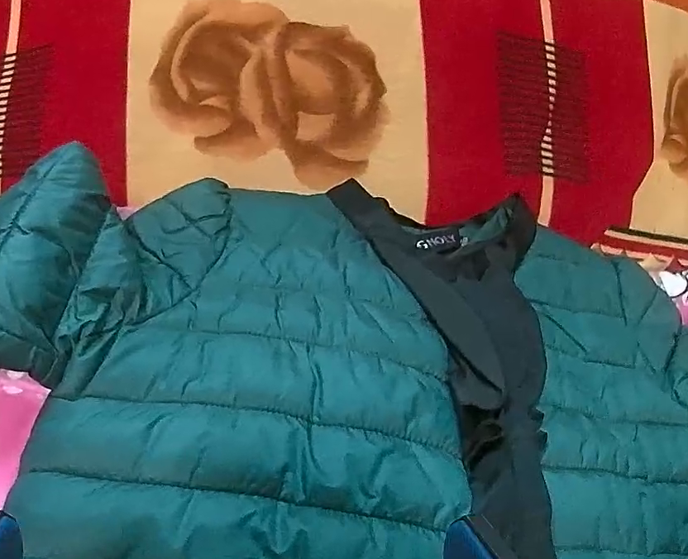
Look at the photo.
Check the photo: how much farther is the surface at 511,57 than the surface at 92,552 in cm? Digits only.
28.0
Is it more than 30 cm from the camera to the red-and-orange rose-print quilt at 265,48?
yes
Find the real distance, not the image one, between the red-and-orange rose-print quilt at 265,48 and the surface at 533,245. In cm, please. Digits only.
28.2
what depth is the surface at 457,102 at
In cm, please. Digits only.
44.5
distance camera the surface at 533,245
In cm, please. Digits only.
41.7
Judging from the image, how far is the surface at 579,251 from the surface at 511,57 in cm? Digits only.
19.0
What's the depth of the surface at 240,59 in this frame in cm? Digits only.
41.9
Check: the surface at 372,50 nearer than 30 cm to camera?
no
